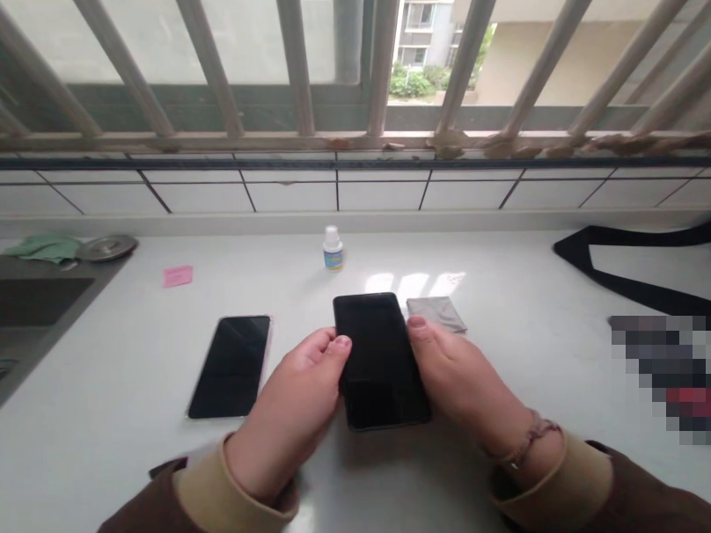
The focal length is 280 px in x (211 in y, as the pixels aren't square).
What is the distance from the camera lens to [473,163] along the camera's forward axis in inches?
16.63

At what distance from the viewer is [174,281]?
438mm

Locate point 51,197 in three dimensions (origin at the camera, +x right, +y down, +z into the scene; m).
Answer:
(-0.496, -0.150, 0.438)

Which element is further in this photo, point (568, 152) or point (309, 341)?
point (568, 152)

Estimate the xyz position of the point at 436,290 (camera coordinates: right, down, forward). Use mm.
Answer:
(123, 47, 438)

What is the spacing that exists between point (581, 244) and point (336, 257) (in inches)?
17.63

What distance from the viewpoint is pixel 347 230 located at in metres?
0.506

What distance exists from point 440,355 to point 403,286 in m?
0.185

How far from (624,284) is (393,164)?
447 millimetres

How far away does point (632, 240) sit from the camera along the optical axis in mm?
544

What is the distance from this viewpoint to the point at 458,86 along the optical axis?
338 mm

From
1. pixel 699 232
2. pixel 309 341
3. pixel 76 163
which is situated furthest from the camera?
pixel 699 232

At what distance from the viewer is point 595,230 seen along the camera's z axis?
53.2 cm

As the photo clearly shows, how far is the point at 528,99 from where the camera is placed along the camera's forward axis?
0.357m

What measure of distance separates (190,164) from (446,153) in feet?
1.252

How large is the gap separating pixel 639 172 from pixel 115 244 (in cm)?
90.0

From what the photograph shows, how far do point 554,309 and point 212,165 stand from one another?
57.7 centimetres

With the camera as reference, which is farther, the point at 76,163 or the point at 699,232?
the point at 699,232

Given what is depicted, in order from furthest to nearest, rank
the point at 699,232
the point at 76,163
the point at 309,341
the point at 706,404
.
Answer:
the point at 699,232 > the point at 76,163 > the point at 706,404 > the point at 309,341

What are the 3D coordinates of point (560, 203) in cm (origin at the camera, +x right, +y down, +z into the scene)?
(38.1, -15.8, 52.3)

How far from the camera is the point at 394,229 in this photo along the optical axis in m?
0.511

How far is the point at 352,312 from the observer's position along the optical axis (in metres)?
0.325
